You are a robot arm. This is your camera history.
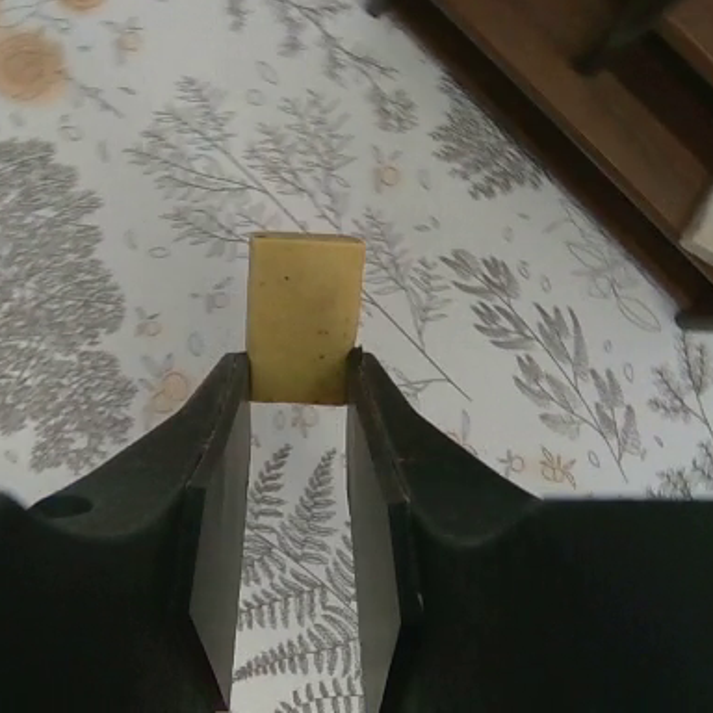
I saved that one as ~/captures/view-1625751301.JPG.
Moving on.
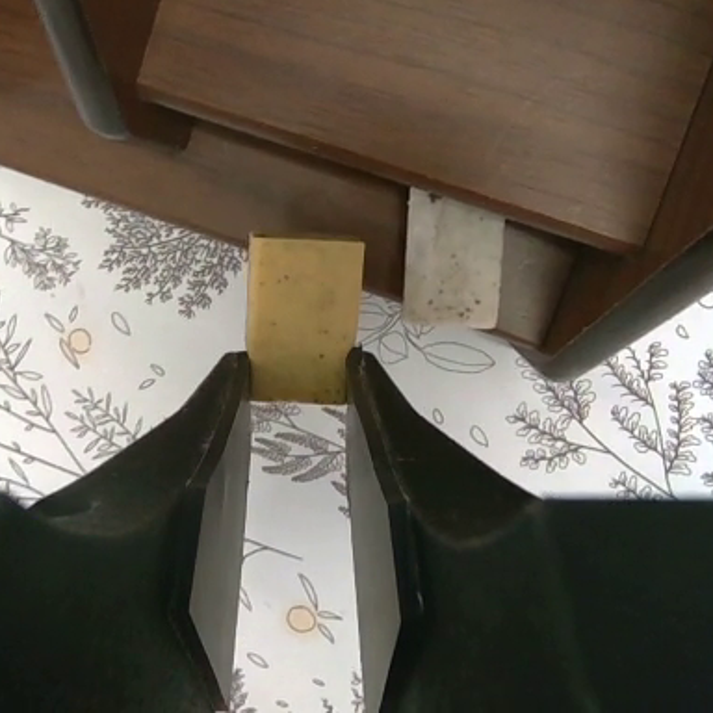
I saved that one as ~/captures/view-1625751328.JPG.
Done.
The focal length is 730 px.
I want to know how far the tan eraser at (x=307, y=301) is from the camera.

14.1 centimetres

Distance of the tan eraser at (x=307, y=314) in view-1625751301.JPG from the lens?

14.2 centimetres

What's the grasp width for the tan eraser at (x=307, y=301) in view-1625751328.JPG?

2.1 centimetres

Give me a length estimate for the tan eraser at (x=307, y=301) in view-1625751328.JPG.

3.2 centimetres

